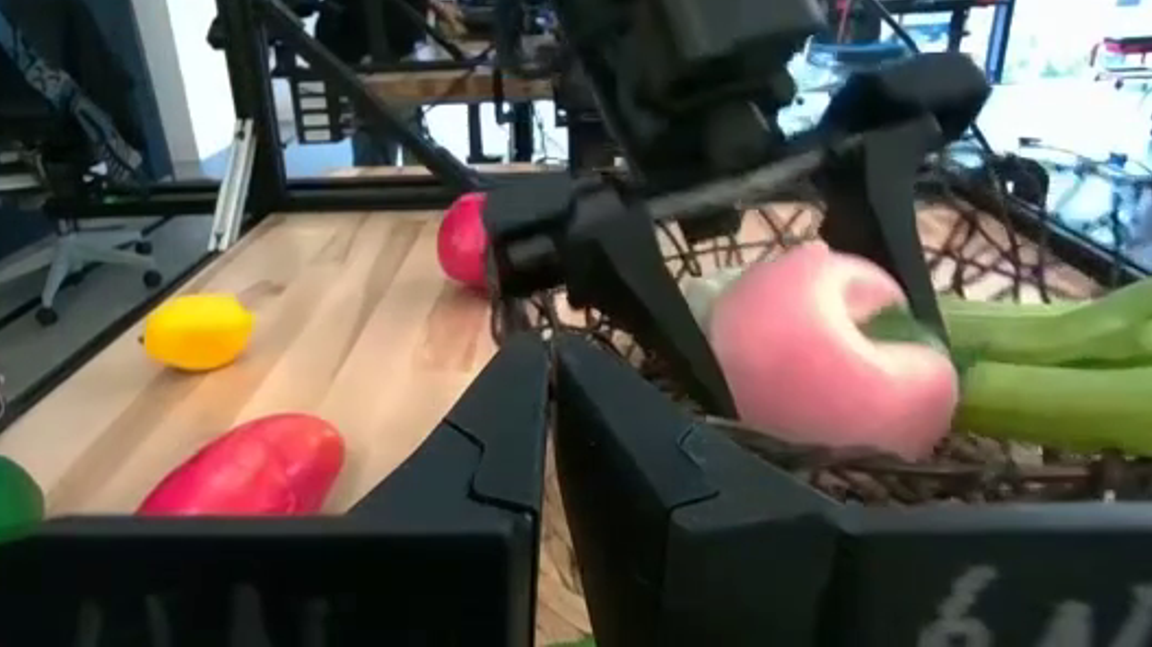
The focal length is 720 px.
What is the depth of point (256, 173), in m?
0.767
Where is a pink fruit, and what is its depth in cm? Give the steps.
Pixel: (833, 387)
Edge pixels: (817, 444), (854, 259)
Apparent span = sqrt((854 - 817)^2 + (444 - 259)^2) = 189 px
Actual span: about 5.7 cm
Distance = focal length * actual span / apparent span = 720 * 5.7 / 189 = 21.7 cm
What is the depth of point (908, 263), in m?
0.233
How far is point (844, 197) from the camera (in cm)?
25.8
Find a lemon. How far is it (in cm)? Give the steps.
Pixel: (197, 331)
Edge pixels: (145, 333), (250, 333)
Apparent span = 250 - 145 = 105 px
Actual span: about 6.5 cm
Distance = focal length * actual span / apparent span = 720 * 6.5 / 105 = 44.6 cm
